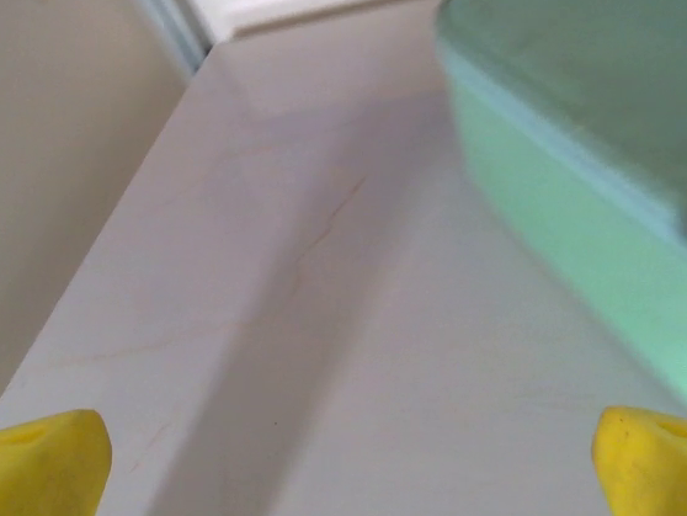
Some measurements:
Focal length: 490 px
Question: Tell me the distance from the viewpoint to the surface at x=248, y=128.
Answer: 397mm.

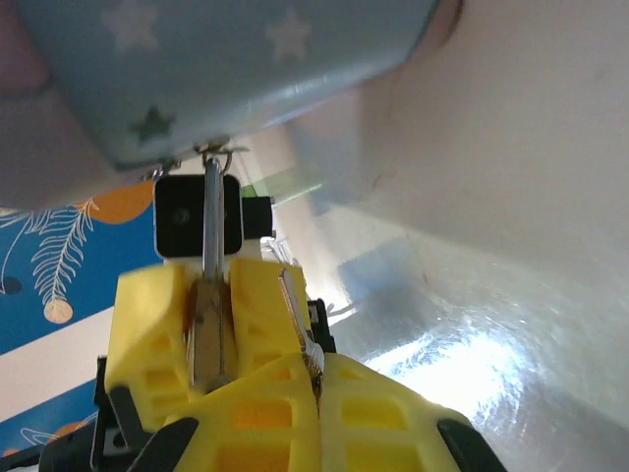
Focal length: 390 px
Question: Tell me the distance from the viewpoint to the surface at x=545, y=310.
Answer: 73mm.

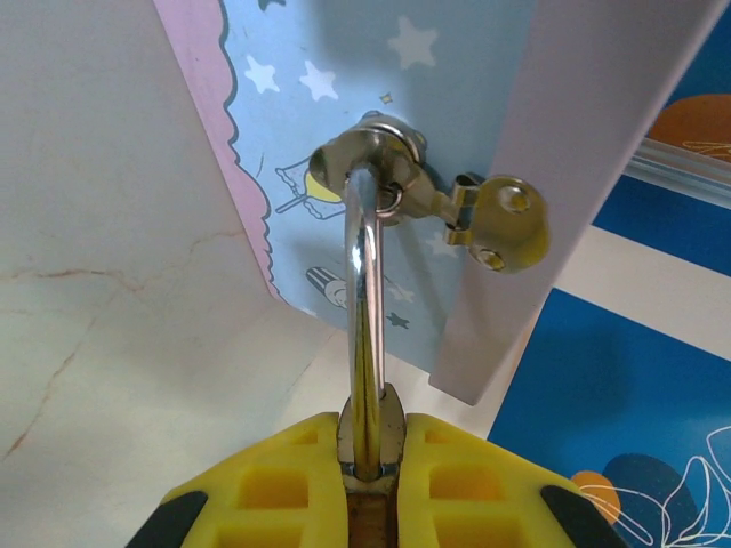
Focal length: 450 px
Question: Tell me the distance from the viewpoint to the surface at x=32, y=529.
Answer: 95mm.

